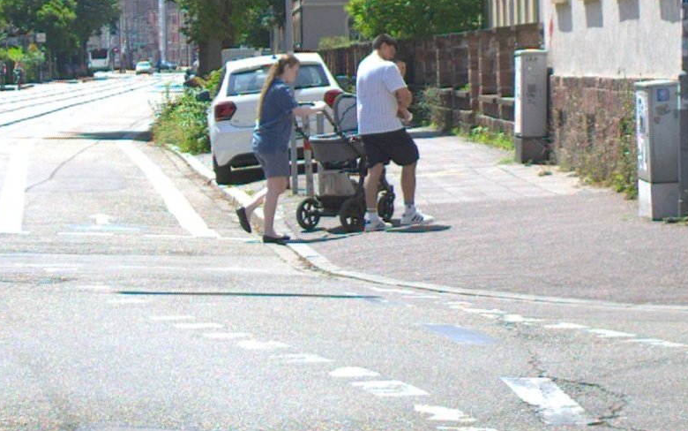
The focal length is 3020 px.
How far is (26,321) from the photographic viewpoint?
17213 mm

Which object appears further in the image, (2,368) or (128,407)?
(2,368)

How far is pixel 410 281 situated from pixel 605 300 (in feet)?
6.62

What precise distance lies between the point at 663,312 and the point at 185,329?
11.5ft

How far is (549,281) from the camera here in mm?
20779

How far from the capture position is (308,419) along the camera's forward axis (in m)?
12.7

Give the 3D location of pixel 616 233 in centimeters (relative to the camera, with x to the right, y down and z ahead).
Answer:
(209, 14, 2330)

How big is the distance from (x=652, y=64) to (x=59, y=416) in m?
16.5

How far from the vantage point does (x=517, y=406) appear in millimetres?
13391

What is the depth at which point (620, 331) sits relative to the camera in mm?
17099

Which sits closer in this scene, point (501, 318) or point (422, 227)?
point (501, 318)

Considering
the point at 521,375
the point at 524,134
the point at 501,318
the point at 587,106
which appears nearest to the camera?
the point at 521,375

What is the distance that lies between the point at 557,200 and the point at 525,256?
16.8 ft

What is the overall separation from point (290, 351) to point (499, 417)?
2.57 meters

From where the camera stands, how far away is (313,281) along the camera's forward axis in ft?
69.5

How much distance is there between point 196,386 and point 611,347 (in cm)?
284

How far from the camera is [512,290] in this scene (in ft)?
67.0

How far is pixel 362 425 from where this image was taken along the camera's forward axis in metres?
12.5

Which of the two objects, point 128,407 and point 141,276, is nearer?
point 128,407

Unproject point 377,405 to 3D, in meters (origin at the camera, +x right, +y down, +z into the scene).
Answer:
(0.15, 0.82, 13.19)

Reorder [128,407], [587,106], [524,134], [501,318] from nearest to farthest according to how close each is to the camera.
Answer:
[128,407], [501,318], [587,106], [524,134]

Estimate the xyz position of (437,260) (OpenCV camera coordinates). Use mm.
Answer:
(703, 343, 22872)

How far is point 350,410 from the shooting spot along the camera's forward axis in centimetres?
1302
